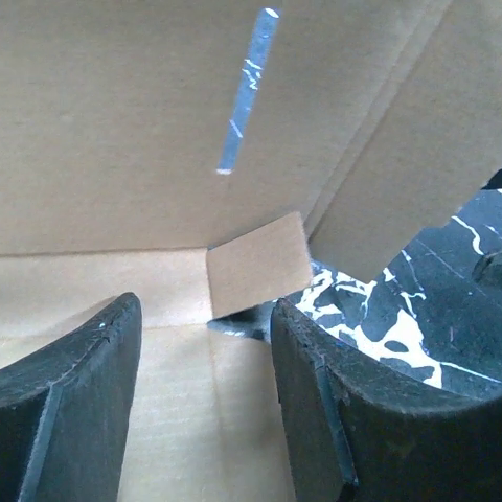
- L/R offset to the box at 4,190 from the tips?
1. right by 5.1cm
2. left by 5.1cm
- 2
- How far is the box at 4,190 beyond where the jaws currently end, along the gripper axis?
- 0.6cm
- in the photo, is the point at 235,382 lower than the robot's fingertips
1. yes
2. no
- 1
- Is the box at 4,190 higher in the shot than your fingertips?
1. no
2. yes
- 2
